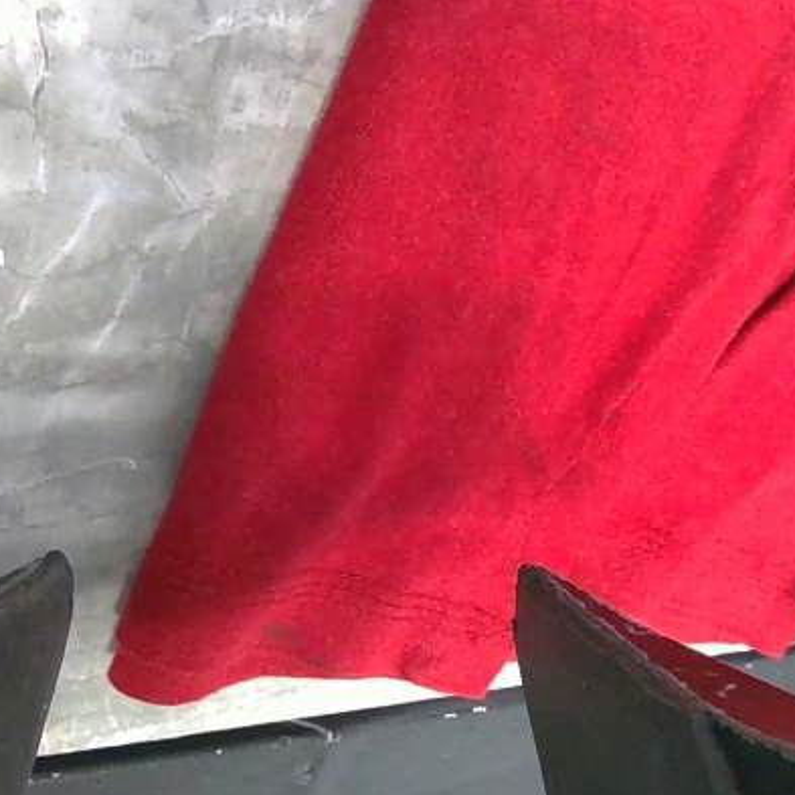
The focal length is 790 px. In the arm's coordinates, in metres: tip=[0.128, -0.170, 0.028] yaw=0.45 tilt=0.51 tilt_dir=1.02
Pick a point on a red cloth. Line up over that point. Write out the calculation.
Red cloth: at (603, 312)
Spot straight below the gripper: (261, 534)
Gap right in the picture ≈ 0.077 m
Gap up in the picture ≈ 0.036 m
Picture right, in the arm's axes = (cos(yaw), sin(yaw)) = (cos(0.45), sin(0.45)) = (0.900, 0.435)
Picture up, in the arm's axes = (-sin(yaw), cos(yaw)) = (-0.435, 0.900)
Move = gap right × picture right + gap up × picture up = 0.077 × (0.900, 0.435) + 0.036 × (-0.435, 0.900) = (0.054, 0.066) m
New position = tip + move = (0.128, -0.170) + (0.054, 0.066) = (0.182, -0.104) m
Length of the move = √(0.054² + 0.066²) = 0.085 m
Lined up before moving (within 0.02 m)? 0.085 ≥ 0.02, so no
